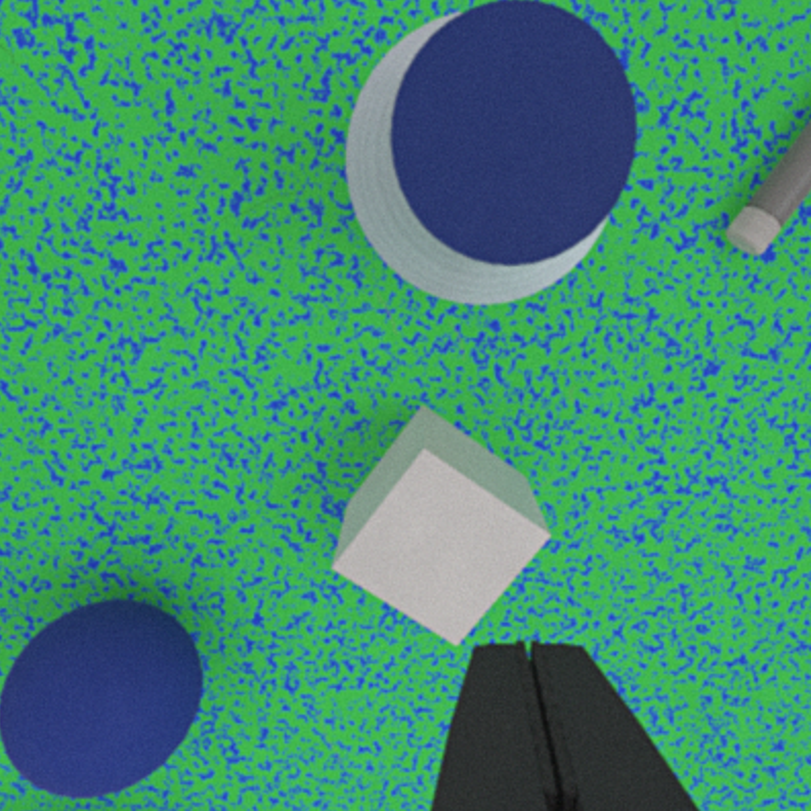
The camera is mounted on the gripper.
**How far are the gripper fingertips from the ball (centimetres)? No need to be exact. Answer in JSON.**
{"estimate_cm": 14}

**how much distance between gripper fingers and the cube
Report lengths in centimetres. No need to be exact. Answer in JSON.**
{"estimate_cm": 7}

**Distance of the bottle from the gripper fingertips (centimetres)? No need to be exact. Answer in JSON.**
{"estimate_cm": 8}

